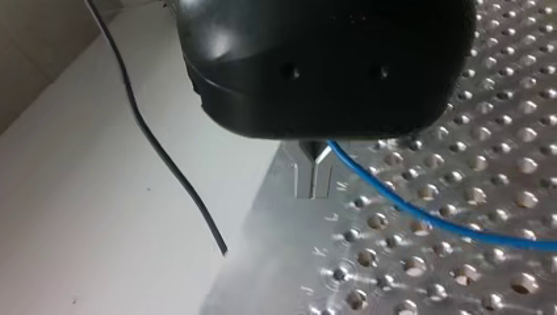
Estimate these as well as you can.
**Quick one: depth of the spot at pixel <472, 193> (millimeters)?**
About 185 millimeters from the camera.

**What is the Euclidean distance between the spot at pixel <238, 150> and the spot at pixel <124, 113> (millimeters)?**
~701 millimeters

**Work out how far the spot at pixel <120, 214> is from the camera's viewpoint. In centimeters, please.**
Somewhere near 133 centimeters.

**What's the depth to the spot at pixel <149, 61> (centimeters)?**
I'd estimate 206 centimeters.

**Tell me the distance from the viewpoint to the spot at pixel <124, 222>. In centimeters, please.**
130 centimeters.

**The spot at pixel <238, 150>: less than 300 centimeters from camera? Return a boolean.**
True

